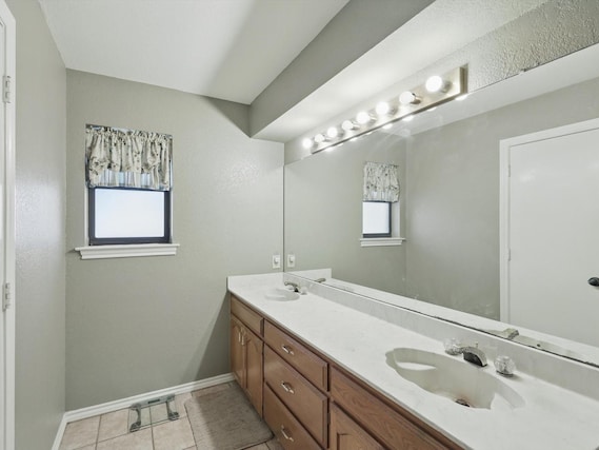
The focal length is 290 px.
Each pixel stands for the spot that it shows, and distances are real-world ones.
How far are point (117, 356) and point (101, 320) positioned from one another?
311mm

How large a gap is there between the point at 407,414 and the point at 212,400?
1882 millimetres

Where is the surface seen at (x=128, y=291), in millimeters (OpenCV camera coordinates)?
(-1341, 518, 2216)

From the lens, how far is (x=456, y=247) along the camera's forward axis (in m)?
1.49

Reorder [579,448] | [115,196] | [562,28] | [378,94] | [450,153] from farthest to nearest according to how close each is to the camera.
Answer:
[115,196], [378,94], [450,153], [562,28], [579,448]

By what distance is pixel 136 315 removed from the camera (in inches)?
88.3

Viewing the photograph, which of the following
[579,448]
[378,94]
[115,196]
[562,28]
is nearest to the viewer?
[579,448]

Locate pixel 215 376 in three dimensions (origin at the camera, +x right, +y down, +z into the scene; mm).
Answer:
(-751, 1337, 2541)

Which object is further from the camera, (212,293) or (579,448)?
(212,293)

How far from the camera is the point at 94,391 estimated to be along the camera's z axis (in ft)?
6.93

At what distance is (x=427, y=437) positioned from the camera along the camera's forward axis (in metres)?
0.88

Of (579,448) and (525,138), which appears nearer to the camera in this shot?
(579,448)

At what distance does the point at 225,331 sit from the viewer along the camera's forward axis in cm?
260

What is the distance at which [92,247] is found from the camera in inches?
81.4

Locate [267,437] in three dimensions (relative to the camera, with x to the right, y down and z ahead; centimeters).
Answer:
(-21, 140, 192)

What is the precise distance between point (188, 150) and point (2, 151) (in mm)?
1451

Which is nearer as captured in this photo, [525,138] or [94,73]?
[525,138]

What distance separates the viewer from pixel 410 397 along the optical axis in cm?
96

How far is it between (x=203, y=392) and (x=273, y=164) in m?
2.09

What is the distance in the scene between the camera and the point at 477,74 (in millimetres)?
1310

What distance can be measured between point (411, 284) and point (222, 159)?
1822 millimetres

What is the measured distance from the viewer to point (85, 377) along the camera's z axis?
6.84ft

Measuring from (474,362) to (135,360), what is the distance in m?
2.31
